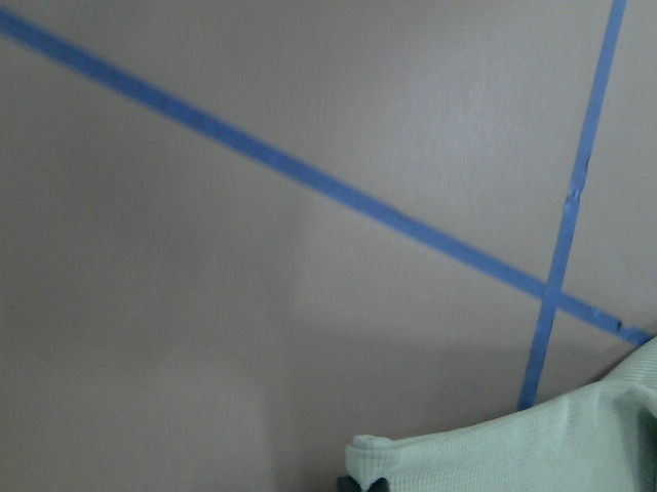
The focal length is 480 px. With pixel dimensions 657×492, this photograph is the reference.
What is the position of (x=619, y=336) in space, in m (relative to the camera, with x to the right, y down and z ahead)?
(0.149, 0.045, 0.245)

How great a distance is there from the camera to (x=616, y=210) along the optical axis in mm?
246

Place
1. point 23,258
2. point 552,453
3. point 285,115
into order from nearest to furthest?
point 23,258 < point 285,115 < point 552,453

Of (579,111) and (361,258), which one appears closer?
(361,258)

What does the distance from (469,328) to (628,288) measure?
0.314ft

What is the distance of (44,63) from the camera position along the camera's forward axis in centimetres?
17.6

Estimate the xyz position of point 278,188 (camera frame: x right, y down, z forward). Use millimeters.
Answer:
(-21, -25, 197)

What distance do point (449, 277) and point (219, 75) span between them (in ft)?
0.432

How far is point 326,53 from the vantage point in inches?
8.18

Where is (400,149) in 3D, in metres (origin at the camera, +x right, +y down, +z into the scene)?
(0.032, -0.045, 0.216)

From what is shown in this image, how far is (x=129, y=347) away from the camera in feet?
0.579

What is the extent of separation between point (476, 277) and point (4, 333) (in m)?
0.190

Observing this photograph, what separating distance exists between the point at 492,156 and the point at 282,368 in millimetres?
140

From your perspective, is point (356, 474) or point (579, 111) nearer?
point (356, 474)

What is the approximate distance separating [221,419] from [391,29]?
0.602 feet

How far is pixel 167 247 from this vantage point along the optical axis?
183 millimetres

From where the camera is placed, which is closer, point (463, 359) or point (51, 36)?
point (51, 36)

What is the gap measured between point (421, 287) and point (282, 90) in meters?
0.104

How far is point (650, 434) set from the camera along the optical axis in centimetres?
24.6

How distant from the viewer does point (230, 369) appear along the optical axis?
0.187 metres

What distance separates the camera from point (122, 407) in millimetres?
174

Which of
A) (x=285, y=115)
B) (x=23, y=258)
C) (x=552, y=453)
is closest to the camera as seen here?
(x=23, y=258)

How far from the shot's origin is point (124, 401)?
175 millimetres
